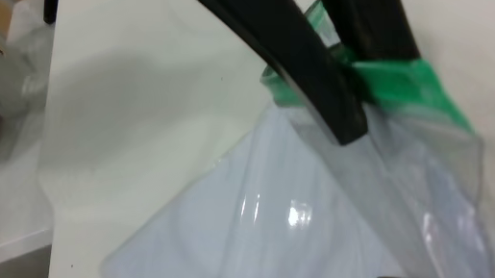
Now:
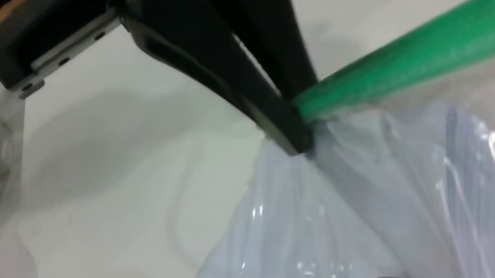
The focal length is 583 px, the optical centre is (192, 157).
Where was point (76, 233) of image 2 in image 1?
[99, 183]
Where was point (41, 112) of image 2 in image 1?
[71, 48]
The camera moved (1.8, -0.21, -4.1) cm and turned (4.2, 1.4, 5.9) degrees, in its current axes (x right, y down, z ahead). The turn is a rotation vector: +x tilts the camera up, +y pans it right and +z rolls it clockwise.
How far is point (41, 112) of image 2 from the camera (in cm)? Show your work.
Match in image 1: (71, 48)
Lens distortion: small
Without the rotation = (71, 48) rotated by (-4.2, -1.4, -5.9) degrees = (49, 105)
Shift in x = 49 - 41 = 8 px, too small to triangulate
Estimated depth ≈ 56.8 cm
